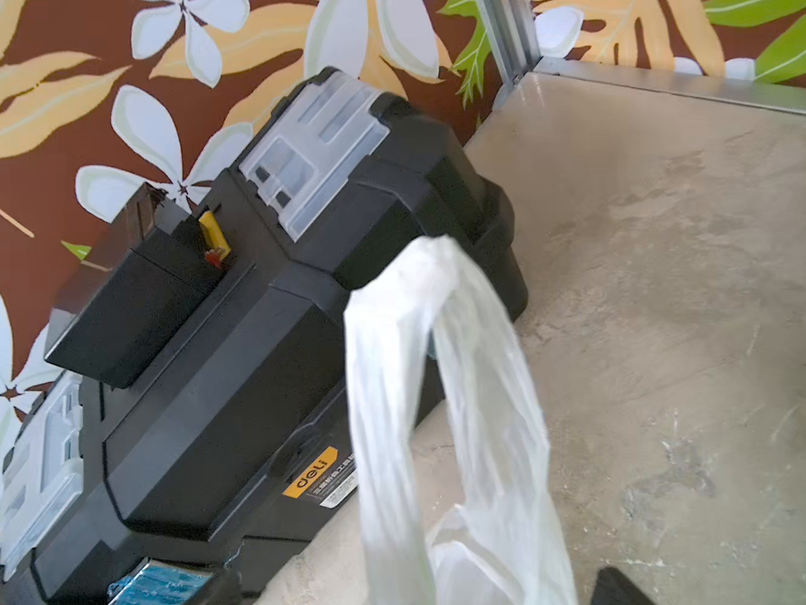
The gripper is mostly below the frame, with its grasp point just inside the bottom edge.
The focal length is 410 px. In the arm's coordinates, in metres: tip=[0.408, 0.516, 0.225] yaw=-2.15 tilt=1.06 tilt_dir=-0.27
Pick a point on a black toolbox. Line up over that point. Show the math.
Black toolbox: pixel (212, 461)
Going straight down, the gripper lands at: (574, 603)
Error right in the picture ≈ -0.174 m
Error up in the picture ≈ 0.068 m
Picture right, in the arm's axes = (cos(yaw), sin(yaw)) = (cos(-2.15), sin(-2.15)) = (-0.547, -0.837)
Picture up, in the arm's axes = (-sin(yaw), cos(yaw)) = (0.837, -0.547)
Move = error right × picture right + error up × picture up = -0.174 × (-0.547, -0.837) + 0.068 × (0.837, -0.547) = (0.152, 0.108) m
Goal = tip + move = (0.408, 0.516) + (0.152, 0.108) = (0.560, 0.624) m
Distance to move = √(0.152² + 0.108²) = 0.186 m
Lined up before moving (within 0.02 m)? 0.186 ≥ 0.02, so no
